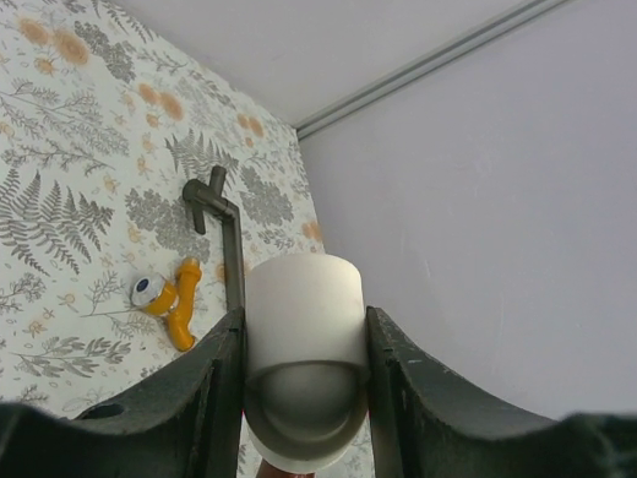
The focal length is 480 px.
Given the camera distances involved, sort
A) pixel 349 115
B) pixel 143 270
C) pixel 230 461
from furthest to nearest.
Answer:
pixel 349 115, pixel 143 270, pixel 230 461

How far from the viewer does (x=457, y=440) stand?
5.3 cm

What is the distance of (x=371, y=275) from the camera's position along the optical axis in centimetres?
91.3

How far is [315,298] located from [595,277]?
746 mm

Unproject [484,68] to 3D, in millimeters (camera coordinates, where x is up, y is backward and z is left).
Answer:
(307, -876, -299)

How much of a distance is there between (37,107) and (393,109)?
25.71 inches

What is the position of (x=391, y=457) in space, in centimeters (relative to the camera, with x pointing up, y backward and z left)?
(-4.3, -9.3, -1.4)

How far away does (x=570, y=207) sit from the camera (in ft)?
2.528

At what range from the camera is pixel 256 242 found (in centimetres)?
71.6

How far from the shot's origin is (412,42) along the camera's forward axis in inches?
34.00

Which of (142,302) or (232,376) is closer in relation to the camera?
(232,376)

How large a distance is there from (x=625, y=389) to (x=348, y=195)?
0.567 meters

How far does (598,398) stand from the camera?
2.319ft

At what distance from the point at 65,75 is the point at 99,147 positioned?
8.3 cm

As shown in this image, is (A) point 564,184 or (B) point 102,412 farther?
(A) point 564,184

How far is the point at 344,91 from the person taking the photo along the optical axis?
947mm

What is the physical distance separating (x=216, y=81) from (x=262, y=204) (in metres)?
0.213

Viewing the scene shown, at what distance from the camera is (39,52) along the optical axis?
489 mm

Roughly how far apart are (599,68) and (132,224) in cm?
75.5

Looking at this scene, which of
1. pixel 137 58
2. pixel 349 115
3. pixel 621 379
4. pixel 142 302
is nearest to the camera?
pixel 142 302

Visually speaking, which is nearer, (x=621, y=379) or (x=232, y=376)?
(x=232, y=376)

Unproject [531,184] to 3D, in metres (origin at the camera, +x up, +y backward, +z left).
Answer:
(0.091, -0.805, -0.355)

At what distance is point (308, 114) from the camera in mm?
991
